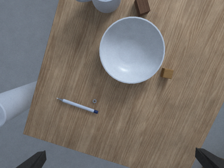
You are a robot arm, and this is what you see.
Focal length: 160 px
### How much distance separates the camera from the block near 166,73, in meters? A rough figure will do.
Its depth is about 0.41 meters.

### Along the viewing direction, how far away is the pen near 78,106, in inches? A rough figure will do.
17 inches from the camera.

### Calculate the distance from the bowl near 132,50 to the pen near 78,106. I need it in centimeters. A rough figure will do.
~21 centimeters

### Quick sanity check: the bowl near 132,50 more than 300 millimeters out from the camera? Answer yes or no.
yes

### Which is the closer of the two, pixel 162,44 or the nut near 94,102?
Going with pixel 162,44.

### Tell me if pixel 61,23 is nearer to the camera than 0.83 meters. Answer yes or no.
yes

